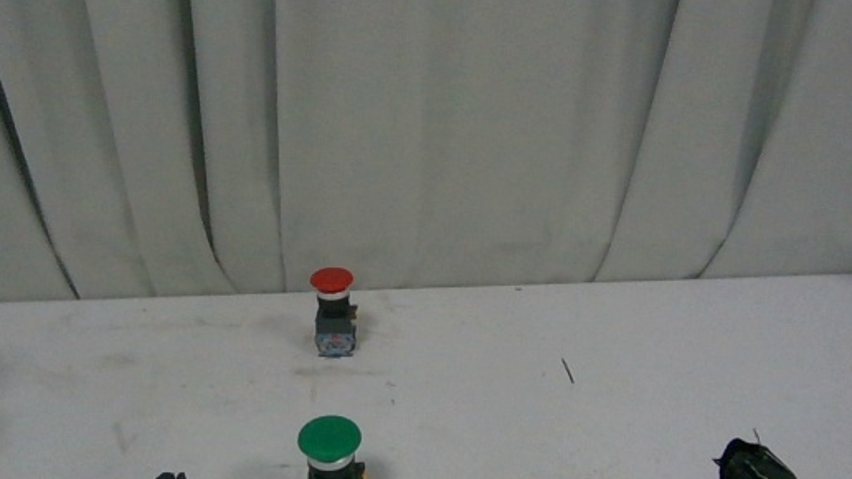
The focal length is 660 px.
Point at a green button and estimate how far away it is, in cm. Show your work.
Position in the image: (329, 436)
Opposite edges: (303, 451), (356, 425)
Apparent size = √((356 - 303)² + (451 - 425)²) = 59 px
Real size ≈ 3.6 cm
Depth = focal length · real size / apparent size = 660 · 3.6 / 59 = 40.3 cm
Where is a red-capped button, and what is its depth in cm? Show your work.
Position in the image: (329, 279)
Opposite edges: (311, 280), (352, 280)
Apparent size = 352 - 311 = 41 px
Real size ≈ 3.6 cm
Depth = focal length · real size / apparent size = 660 · 3.6 / 41 = 58.0 cm
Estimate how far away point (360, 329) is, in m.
0.643
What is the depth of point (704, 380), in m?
0.556
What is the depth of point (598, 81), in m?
0.576
